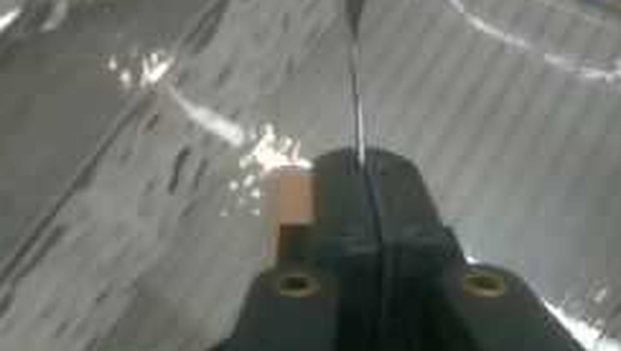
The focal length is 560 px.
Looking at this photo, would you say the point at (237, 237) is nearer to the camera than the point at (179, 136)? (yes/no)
No.
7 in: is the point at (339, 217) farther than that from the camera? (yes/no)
No.
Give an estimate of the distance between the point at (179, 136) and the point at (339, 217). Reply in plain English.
I get 4.4 in.
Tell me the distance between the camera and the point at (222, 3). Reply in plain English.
6.6 in, roughly.
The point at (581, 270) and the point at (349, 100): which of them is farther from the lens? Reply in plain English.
The farther one is the point at (349, 100).
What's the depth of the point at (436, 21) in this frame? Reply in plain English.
It's 9.3 in away.
